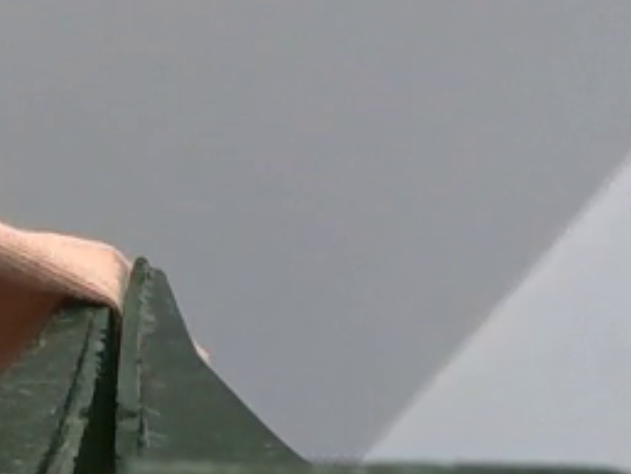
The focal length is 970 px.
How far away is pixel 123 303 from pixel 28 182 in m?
0.706

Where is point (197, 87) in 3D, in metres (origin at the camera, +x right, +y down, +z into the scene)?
(-0.096, -0.121, 0.774)

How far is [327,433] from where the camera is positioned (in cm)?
88.0

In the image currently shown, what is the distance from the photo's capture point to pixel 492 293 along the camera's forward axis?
838 millimetres

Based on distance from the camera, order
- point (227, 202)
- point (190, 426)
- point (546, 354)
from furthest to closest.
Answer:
point (227, 202) → point (546, 354) → point (190, 426)

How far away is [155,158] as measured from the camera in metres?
0.792

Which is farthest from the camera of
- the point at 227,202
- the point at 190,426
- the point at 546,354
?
the point at 227,202

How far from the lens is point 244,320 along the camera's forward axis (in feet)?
2.757

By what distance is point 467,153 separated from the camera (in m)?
0.802

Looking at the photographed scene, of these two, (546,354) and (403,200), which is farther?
(403,200)

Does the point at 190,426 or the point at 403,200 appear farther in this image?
the point at 403,200

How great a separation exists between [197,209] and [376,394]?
0.225m

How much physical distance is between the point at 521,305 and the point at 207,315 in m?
0.257

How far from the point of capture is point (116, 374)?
0.109 m

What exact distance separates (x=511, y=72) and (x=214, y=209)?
0.854 feet

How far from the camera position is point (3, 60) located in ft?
2.498

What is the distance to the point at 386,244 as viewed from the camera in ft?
2.701

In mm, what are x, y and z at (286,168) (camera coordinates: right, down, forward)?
(-26, -57, 799)

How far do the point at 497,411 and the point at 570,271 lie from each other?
122mm

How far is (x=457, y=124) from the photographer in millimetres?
794

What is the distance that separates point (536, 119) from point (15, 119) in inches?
16.57

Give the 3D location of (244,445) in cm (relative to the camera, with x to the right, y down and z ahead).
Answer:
(-0.6, 1.7, 8.2)
